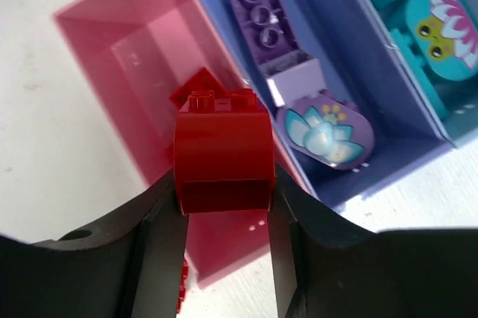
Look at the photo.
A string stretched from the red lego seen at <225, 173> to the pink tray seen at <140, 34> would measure seventeen centimetres.
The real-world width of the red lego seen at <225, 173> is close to three centimetres.
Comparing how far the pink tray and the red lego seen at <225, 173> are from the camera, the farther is the pink tray.
